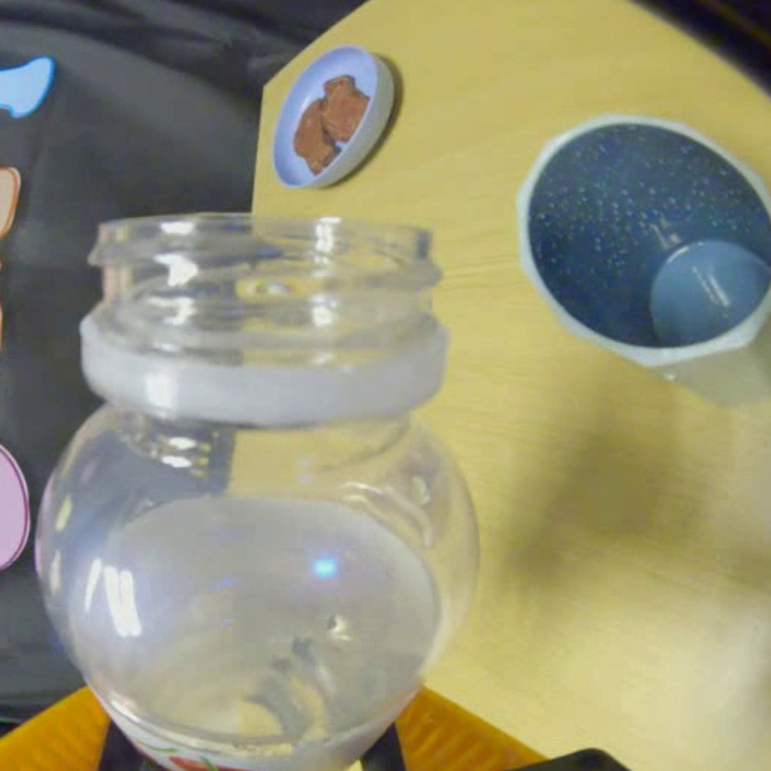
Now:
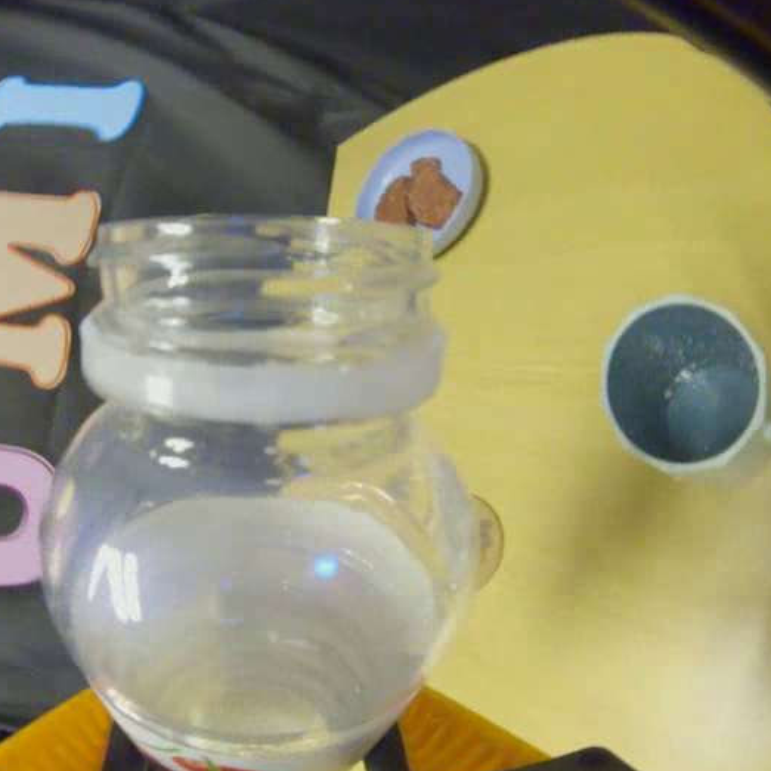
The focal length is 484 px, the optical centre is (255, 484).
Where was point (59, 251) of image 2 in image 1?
out of view
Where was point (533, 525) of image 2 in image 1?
[489, 460]
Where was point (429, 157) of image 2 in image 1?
[340, 75]
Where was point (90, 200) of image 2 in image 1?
[9, 175]
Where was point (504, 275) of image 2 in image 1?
[425, 178]
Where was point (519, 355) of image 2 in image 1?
[451, 261]
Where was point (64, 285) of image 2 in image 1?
out of view
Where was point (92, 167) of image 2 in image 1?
[7, 144]
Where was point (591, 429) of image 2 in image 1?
[541, 330]
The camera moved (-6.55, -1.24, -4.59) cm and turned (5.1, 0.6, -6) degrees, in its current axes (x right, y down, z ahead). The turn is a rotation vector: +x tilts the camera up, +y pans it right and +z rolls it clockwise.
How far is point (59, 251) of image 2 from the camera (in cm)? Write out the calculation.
Same point in image 1: out of view, so can't triangulate
Depth ≈ 58.5 cm
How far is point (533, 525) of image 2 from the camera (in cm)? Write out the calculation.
Same point in image 1: (489, 460)
Lens distortion: too large to triangulate
Depth ≈ 29.9 cm
